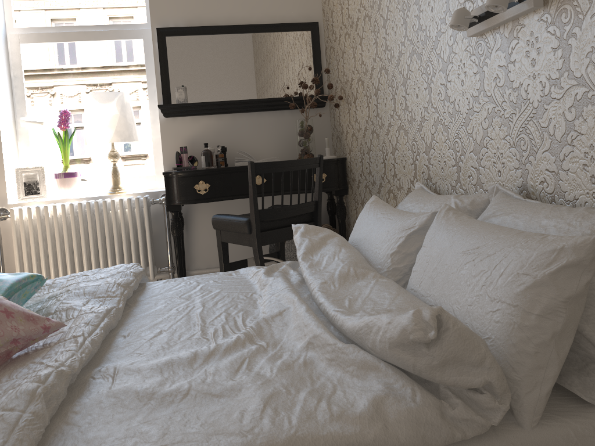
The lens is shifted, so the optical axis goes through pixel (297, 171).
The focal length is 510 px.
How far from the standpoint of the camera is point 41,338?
3.62 ft

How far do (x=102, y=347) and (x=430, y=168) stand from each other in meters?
1.30

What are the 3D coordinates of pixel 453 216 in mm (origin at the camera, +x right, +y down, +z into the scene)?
(375, 110, 1234)

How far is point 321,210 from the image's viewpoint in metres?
2.66

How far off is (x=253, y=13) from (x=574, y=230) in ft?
9.14

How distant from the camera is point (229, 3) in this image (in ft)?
11.0

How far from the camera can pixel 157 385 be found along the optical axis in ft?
3.04

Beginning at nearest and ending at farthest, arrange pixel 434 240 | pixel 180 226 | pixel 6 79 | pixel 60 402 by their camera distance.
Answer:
1. pixel 60 402
2. pixel 434 240
3. pixel 180 226
4. pixel 6 79

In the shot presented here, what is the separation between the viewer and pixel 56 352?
1029 mm

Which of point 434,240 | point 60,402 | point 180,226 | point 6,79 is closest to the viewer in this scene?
point 60,402

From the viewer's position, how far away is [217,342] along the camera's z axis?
114cm

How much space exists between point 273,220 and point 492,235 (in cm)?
158

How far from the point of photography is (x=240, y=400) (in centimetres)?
85

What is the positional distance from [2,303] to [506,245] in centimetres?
102

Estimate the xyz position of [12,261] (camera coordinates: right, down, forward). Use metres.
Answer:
(-1.77, 0.56, 3.18)

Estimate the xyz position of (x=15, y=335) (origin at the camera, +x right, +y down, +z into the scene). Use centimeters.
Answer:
(-57, 33, 104)

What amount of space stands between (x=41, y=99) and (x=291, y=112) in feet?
5.47

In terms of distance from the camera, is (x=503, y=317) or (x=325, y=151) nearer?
(x=503, y=317)

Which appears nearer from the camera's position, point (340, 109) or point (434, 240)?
point (434, 240)

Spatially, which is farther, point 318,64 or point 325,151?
point 318,64

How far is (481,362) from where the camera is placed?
2.57ft

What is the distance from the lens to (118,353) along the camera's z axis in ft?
3.70

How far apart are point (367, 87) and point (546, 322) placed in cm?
192
